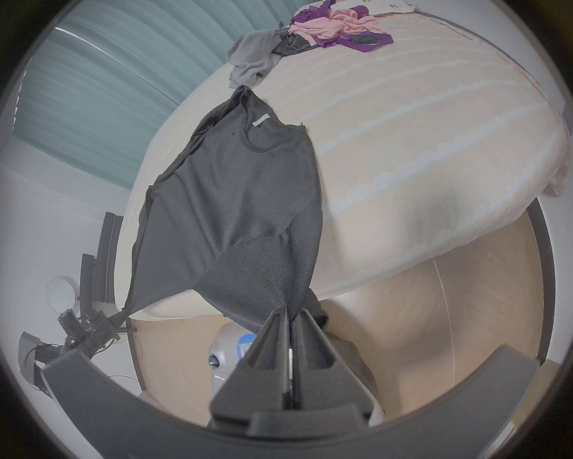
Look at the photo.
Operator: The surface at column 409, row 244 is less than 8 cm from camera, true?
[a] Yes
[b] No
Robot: b
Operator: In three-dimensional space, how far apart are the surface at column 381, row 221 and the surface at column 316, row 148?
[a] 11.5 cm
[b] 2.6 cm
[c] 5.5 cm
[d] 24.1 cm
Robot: a
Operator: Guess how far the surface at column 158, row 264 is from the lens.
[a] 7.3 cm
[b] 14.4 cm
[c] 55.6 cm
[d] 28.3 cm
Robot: d
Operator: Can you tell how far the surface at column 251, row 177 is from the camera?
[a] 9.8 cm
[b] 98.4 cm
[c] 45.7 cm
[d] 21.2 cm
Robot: d
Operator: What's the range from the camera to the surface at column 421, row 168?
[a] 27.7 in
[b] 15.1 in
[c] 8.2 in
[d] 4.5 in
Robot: d
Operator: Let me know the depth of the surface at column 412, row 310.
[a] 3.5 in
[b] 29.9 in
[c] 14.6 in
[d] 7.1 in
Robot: c
